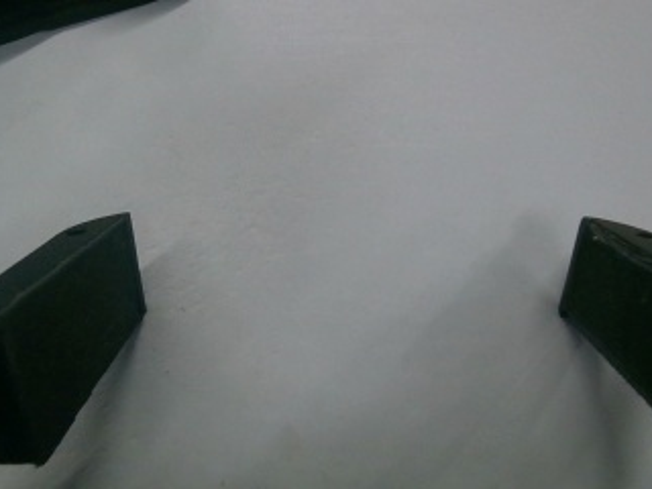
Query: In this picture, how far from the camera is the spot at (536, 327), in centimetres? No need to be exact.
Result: 10 cm
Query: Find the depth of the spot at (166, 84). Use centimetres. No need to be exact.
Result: 12 cm
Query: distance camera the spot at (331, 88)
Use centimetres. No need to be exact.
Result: 12 cm
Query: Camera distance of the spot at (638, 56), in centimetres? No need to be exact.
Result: 13 cm
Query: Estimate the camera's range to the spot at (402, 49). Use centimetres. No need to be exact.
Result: 13 cm
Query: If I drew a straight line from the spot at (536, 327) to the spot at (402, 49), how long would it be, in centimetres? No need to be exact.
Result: 9 cm
